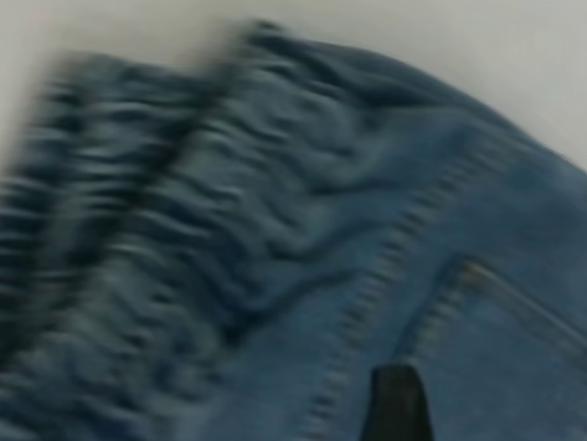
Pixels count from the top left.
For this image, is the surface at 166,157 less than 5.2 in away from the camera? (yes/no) No
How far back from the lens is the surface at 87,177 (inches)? I'd estimate 9.0 in.
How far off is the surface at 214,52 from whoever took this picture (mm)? The depth is 245 mm.
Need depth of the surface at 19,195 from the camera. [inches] Maybe 8.5 in.
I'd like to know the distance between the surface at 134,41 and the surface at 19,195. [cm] My estimate is 5.5 cm.
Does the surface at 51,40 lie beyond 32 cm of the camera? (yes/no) No
